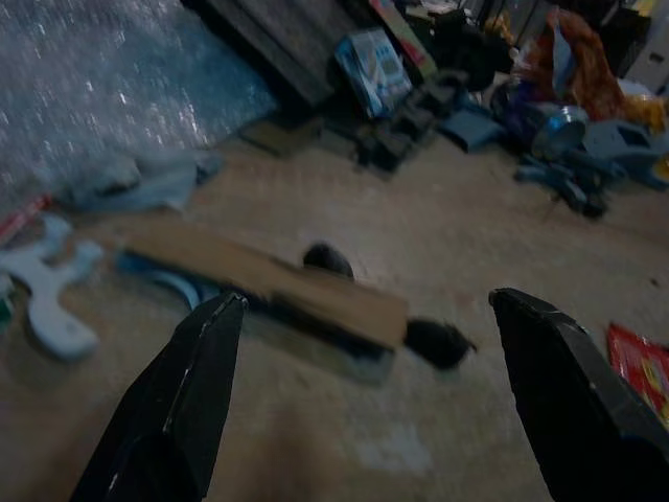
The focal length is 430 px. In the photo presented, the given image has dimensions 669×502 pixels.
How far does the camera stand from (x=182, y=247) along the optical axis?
0.736 feet

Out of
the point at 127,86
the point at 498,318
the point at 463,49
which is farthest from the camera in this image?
the point at 463,49

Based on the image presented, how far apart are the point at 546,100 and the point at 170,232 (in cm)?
42.0

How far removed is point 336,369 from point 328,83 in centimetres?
25.3

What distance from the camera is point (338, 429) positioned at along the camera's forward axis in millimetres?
191

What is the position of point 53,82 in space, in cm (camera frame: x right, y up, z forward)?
(-16.6, 9.7, 24.7)

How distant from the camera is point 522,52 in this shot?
0.499 metres

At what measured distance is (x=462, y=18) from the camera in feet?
1.631

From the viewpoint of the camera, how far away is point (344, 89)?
1.269 feet

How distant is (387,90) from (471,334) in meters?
0.244

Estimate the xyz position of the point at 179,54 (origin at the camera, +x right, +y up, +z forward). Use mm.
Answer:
(-113, 137, 301)

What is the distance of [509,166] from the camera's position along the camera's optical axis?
1.393 ft

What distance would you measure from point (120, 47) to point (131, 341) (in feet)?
0.651

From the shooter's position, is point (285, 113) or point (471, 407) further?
point (285, 113)

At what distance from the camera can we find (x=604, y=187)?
1.376 ft

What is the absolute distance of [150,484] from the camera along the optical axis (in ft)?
0.214

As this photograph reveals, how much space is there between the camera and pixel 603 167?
40.9 cm

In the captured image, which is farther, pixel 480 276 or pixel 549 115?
pixel 549 115

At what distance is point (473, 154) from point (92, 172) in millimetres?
333

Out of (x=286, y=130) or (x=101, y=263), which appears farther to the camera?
(x=286, y=130)

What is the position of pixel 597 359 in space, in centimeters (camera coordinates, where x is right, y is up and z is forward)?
(4.6, -2.0, 7.6)

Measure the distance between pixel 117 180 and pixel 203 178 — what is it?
0.057 meters

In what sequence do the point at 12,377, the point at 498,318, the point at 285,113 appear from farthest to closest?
the point at 285,113 > the point at 12,377 > the point at 498,318
